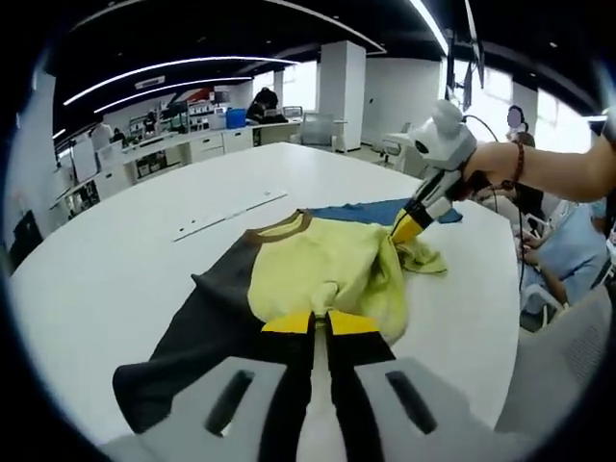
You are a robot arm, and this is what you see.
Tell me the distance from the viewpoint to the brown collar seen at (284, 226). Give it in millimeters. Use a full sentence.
From the viewpoint of this photo, the brown collar seen at (284, 226) is 371 millimeters away.
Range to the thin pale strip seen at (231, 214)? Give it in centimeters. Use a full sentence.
The z-distance from the camera to the thin pale strip seen at (231, 214) is 41 centimeters.
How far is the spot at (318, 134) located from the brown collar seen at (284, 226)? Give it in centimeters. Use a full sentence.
The distance separating the spot at (318, 134) and the brown collar seen at (284, 226) is roughly 263 centimeters.
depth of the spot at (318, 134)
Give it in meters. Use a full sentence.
Seen from the camera, the spot at (318, 134) lies at a depth of 2.65 meters.
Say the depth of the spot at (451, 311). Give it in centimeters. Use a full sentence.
The estimated depth of the spot at (451, 311) from the camera is 21 centimeters.
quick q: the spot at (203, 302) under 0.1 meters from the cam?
No
